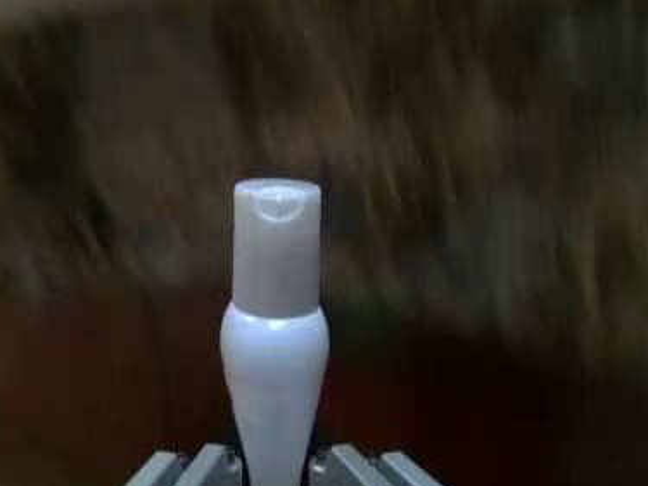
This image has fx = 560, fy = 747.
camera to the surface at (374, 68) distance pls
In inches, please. The depth is 10.6 inches.
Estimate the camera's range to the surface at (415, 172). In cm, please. 28.2 centimeters from the camera.
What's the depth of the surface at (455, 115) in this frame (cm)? Maybe 26.4 centimeters.
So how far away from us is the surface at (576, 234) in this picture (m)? The surface at (576, 234) sits about 0.264 meters away.
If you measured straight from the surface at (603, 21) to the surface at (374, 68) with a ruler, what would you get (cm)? Roughly 9.0 centimeters in a straight line.
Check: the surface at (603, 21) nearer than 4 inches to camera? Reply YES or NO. NO
